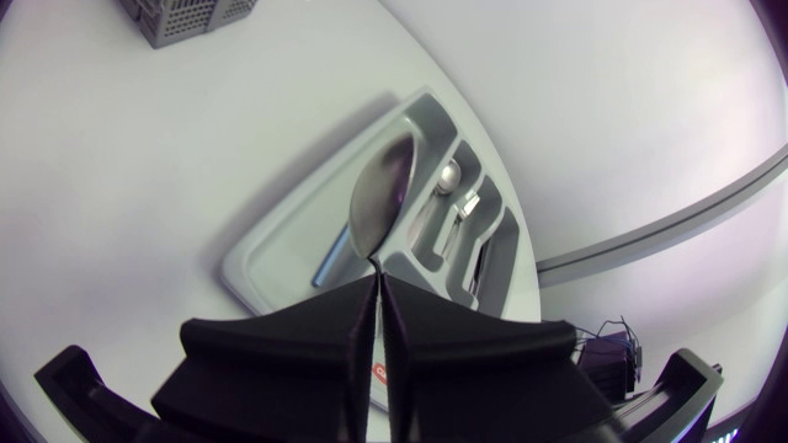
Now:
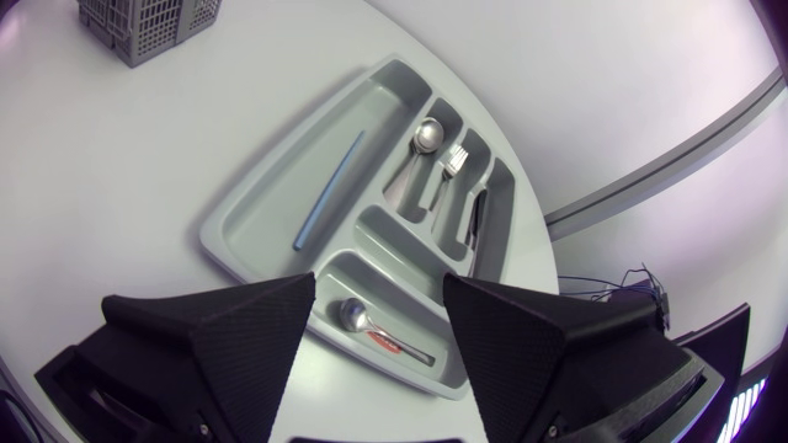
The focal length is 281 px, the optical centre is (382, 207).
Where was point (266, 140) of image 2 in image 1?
[293, 163]
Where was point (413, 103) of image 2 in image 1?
[435, 140]
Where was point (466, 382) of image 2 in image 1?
hidden
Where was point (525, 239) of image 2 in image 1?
[520, 288]
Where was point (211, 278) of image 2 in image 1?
[226, 307]
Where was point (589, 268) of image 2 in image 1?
[568, 314]
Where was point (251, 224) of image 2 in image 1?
[271, 254]
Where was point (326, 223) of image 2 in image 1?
[346, 261]
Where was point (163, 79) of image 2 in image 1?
[189, 71]
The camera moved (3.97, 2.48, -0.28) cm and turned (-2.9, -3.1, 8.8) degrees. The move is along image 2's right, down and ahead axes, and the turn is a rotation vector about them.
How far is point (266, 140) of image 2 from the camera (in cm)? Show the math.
In image 1: (293, 163)
Lens distortion: too large to triangulate
Depth ≈ 25.9 cm
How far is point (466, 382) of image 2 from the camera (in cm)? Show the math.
In image 1: hidden, so can't triangulate
Depth ≈ 23.6 cm
